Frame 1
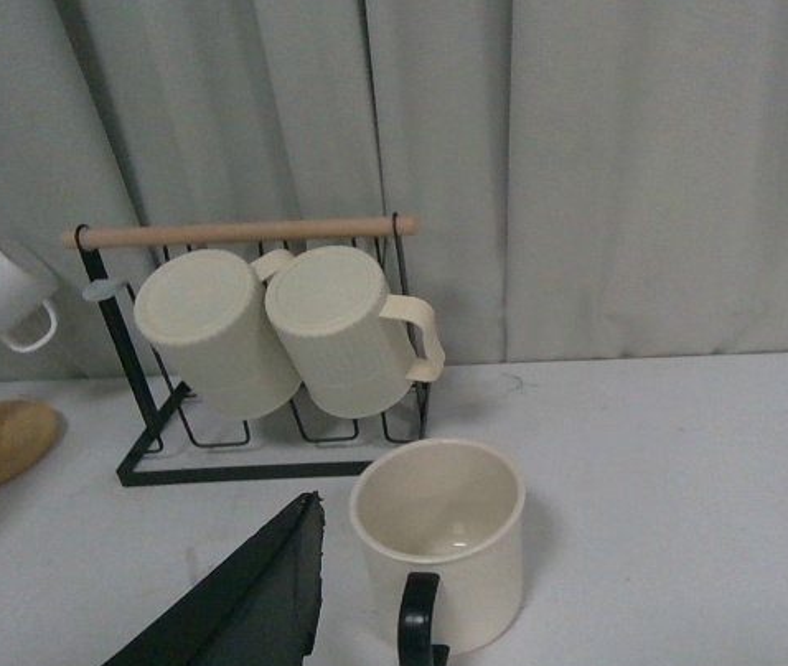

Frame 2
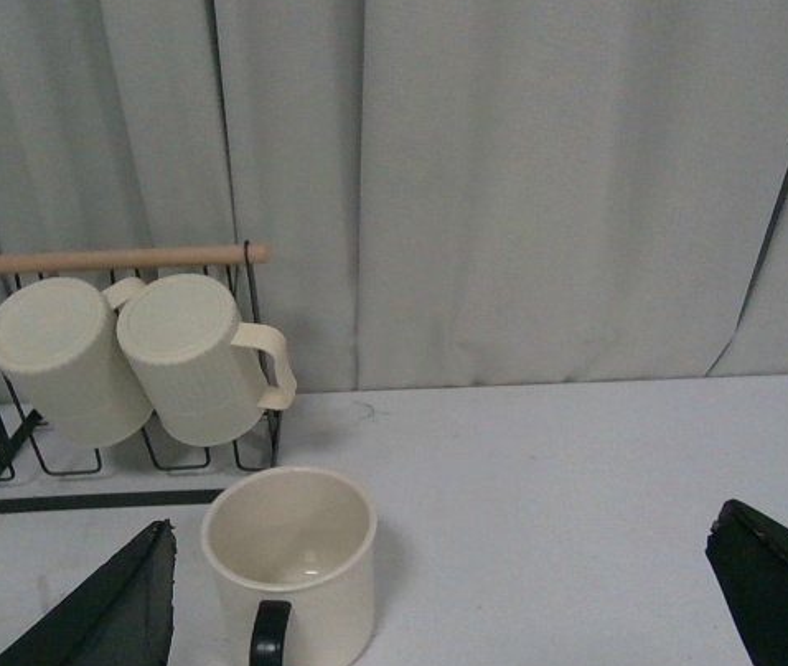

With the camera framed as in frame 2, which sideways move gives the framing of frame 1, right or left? left
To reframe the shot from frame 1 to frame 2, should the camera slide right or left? right
